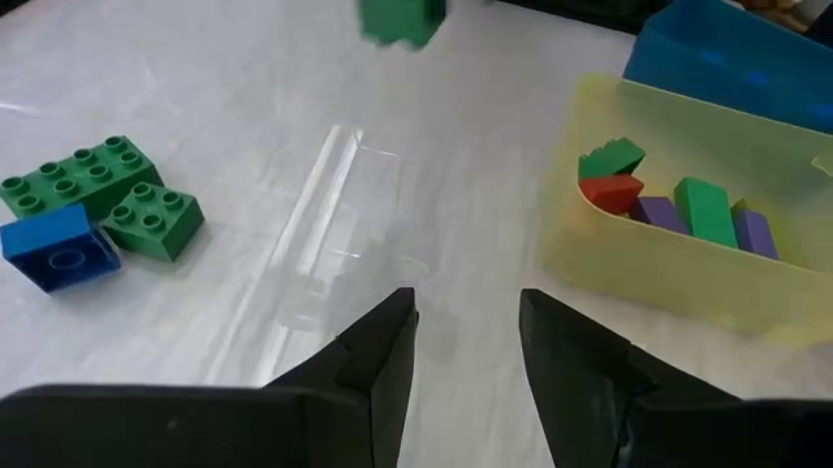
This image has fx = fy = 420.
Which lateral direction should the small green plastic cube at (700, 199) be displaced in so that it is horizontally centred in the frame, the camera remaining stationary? Left
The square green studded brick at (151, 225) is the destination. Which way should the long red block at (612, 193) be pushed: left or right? Left
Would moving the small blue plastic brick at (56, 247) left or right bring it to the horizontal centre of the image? Right
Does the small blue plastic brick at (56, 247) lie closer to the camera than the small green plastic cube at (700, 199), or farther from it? Closer
